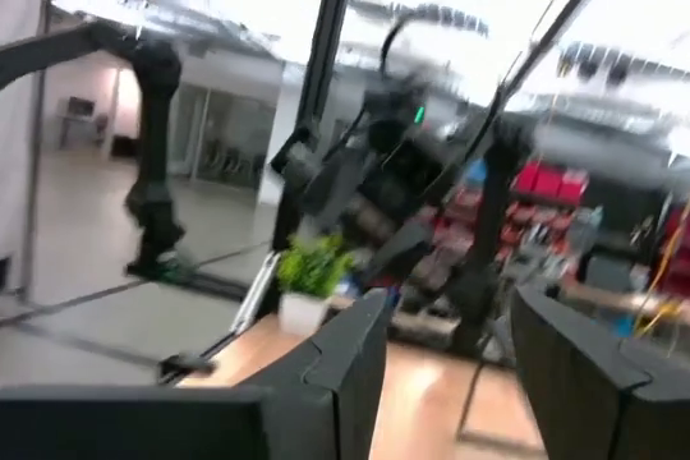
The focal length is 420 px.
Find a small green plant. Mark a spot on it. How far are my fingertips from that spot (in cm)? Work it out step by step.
Where the fingertips would meet: pixel (445, 303), depth ≈ 10.9 cm
Small green plant: pixel (314, 266), depth ≈ 66.2 cm
Ahead = object depth - fingertip depth = 66.2 - 10.9 = 55.3 cm
Right of the fingertips ≈ -15.5 cm
Down from the fingertips ≈ 3.6 cm
Distance = sqrt(ahead^2 + right^2 + down^2) = sqrt(55.3^2 + (-15.5)^2 + 3.6^2) = 57.5 cm
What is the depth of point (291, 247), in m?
0.69
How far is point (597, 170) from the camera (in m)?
4.19
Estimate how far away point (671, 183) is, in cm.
419.9
